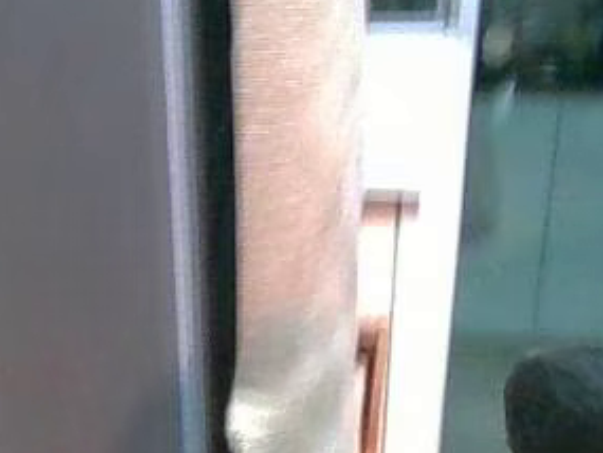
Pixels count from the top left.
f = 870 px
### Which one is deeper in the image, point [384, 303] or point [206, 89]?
point [384, 303]

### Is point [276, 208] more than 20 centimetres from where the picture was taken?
yes

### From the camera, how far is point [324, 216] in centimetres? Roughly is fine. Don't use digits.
thirty centimetres

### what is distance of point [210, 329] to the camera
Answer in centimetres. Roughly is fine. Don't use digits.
twenty-nine centimetres

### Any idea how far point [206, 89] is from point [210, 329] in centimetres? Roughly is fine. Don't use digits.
eight centimetres

